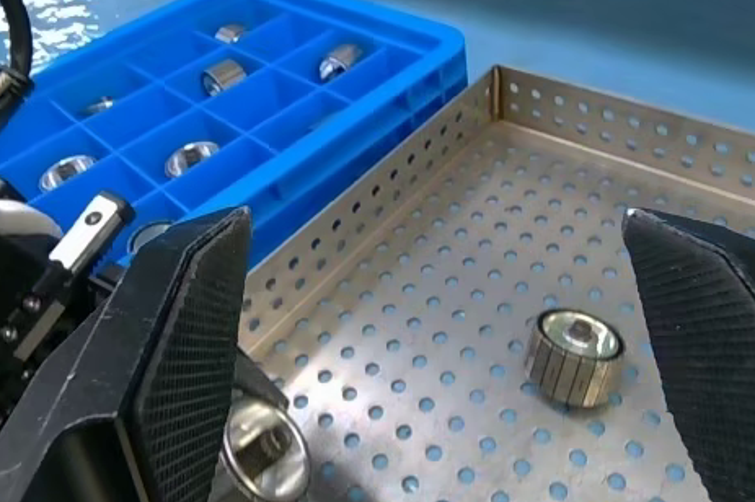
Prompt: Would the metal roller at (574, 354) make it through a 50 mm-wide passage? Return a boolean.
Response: true

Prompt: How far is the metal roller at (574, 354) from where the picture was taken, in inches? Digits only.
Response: 9.3

